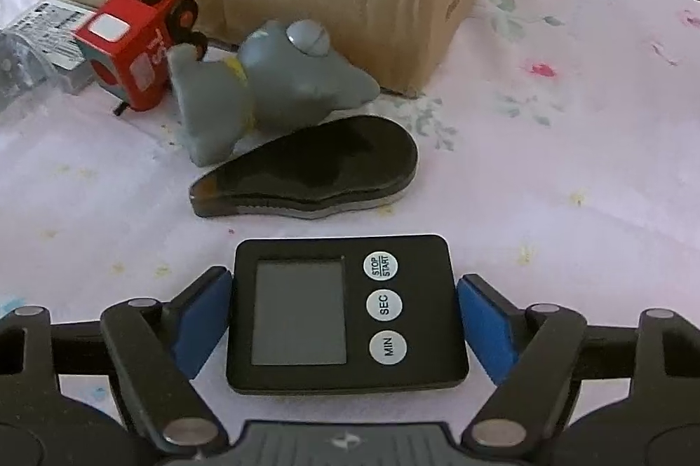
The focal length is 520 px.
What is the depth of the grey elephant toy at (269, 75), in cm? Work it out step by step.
True size: about 5.9 cm
Endpoints: (179, 111), (333, 50)
Apparent size = sqrt((333 - 179)^2 + (111 - 50)^2) = 166 px
Distance from the camera = focal length * true size / apparent size = 520 * 5.9 / 166 = 18.5 cm
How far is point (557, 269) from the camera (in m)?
0.177
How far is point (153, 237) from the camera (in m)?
0.180
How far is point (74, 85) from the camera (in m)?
0.229
